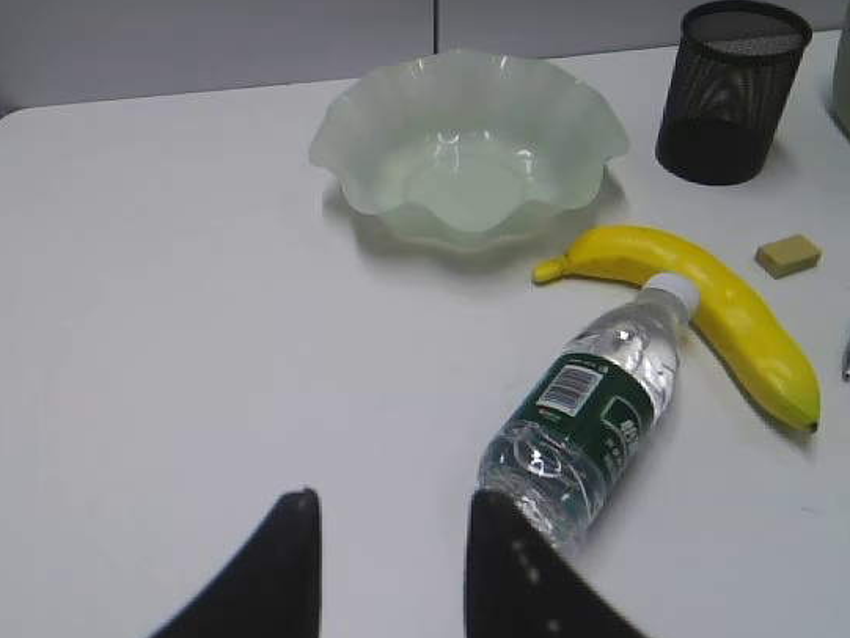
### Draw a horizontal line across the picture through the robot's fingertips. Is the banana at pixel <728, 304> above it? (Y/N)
Y.

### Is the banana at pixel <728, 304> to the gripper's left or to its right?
Right.

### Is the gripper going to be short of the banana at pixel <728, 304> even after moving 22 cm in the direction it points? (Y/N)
Y.

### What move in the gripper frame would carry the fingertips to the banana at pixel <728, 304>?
19.5 cm to the right / 6.4 cm down / 31.9 cm forward.

